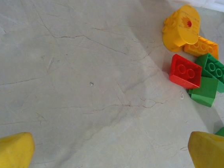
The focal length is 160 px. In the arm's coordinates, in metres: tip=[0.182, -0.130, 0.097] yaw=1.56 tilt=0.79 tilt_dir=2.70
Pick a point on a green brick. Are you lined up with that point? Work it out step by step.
Green brick: pixel (216, 71)
Going straight down, the gripper lands at: (80, 132)
Gap right in the image ≈ 0.203 m
Gap up in the image ≈ 0.085 m
Image right, in the arm's axes = (cos(yaw), sin(yaw)) = (cos(1.56), sin(1.56)) = (0.011, 1.000)
Image up, in the arm's axes = (-sin(yaw), cos(yaw)) = (-1.000, 0.011)
Move = gap right × image right + gap up × image up = 0.203 × (0.011, 1.000) + 0.085 × (-1.000, 0.011) = (-0.083, 0.204) m
Goal = tip + move = (0.182, -0.130) + (-0.083, 0.204) = (0.099, 0.074) m
Distance to move = √((-0.083)² + 0.204²) = 0.220 m
Lined up (within 0.02 m)? 0.220 ≥ 0.02, so no
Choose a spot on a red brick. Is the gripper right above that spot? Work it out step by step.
Red brick: pixel (184, 71)
Going straight down, the gripper lands at: (80, 132)
Gap right in the image ≈ 0.131 m
Gap up in the image ≈ 0.075 m
Image right, in the arm's axes = (cos(yaw), sin(yaw)) = (cos(1.56), sin(1.56)) = (0.011, 1.000)
Image up, in the arm's axes = (-sin(yaw), cos(yaw)) = (-1.000, 0.011)
Move = gap right × image right + gap up × image up = 0.131 × (0.011, 1.000) + 0.075 × (-1.000, 0.011) = (-0.074, 0.132) m
Goal = tip + move = (0.182, -0.130) + (-0.074, 0.132) = (0.108, 0.002) m
Distance to move = √((-0.074)² + 0.132²) = 0.151 m
Lined up (within 0.02 m)? 0.151 ≥ 0.02, so no
